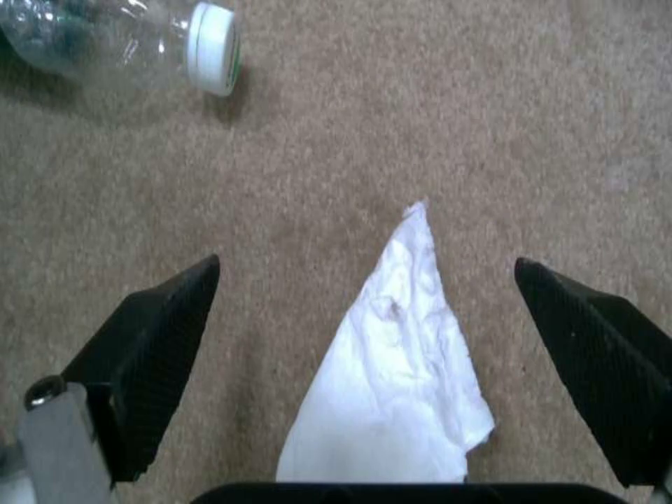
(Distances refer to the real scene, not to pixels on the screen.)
Tell me how far it is between pixel <379, 317> and pixel <194, 31>. Round it.
approx. 5 inches
Tell me how far it is between pixel <638, 297> and the white tissue located at <399, 365>. Round it.
approx. 6 inches
Tell me how far it is between pixel <448, 442> and pixel <138, 185>. Round it.
approx. 7 inches
Tell me how far it is between pixel <246, 233> and pixel <539, 279>. Round it.
approx. 5 inches
Of the two, the white tissue located at <399, 365> and pixel <194, 31>, which is closest to the camera?
the white tissue located at <399, 365>
Camera-to-pixel <138, 185> range? Round it.
approx. 7 inches
Ranking pixel <379, 317> and pixel <638, 297> by distance from the camera, which comes out farther?
pixel <638, 297>
What's the depth to pixel <448, 442>? Round it.
approx. 5 inches
